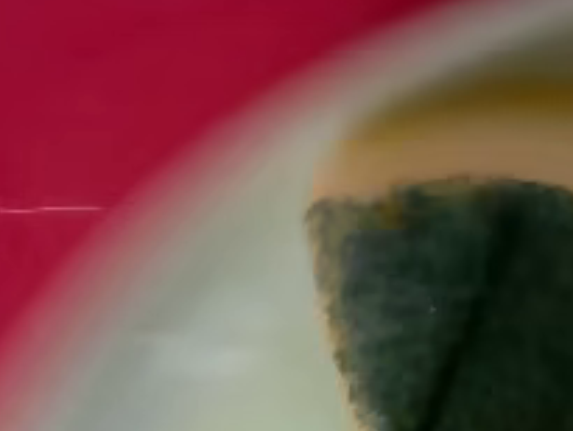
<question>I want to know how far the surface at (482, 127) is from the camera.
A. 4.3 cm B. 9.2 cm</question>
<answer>B. 9.2 cm</answer>
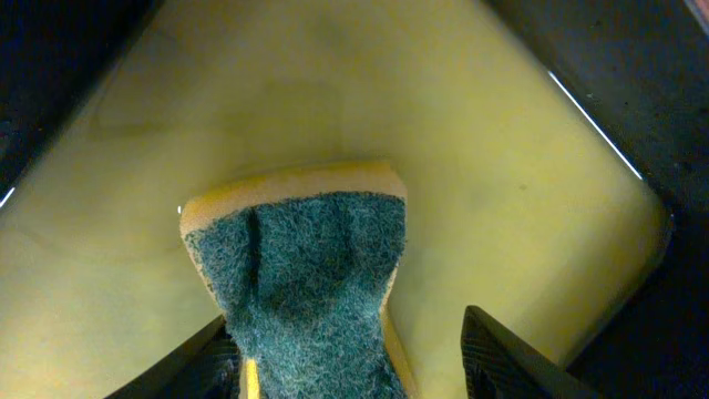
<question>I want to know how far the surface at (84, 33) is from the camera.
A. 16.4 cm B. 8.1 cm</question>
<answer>B. 8.1 cm</answer>
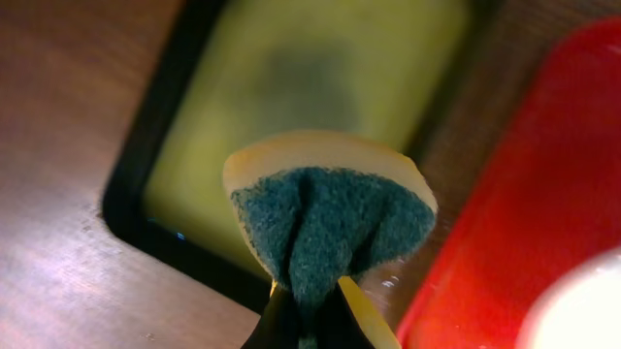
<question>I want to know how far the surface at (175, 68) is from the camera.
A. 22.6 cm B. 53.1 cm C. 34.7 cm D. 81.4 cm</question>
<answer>A. 22.6 cm</answer>
